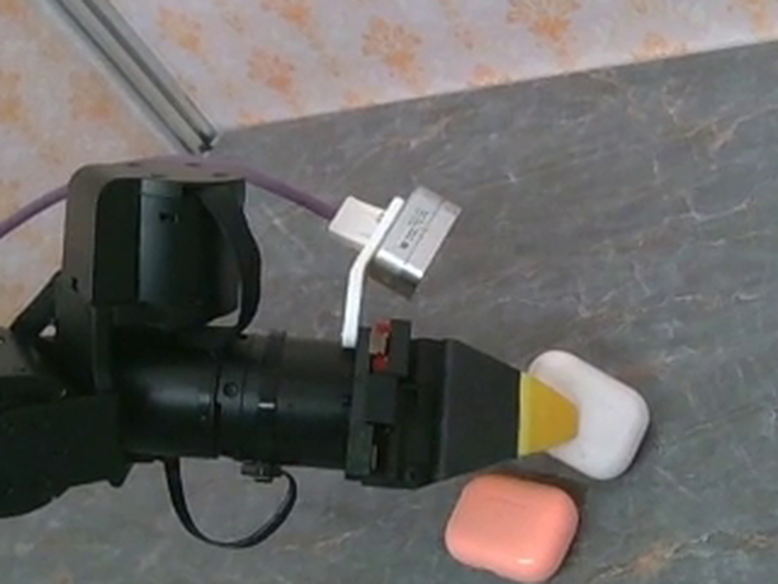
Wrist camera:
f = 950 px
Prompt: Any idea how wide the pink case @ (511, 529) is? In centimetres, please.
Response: 5.7cm.

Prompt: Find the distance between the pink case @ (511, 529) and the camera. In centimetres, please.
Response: 41.8cm.

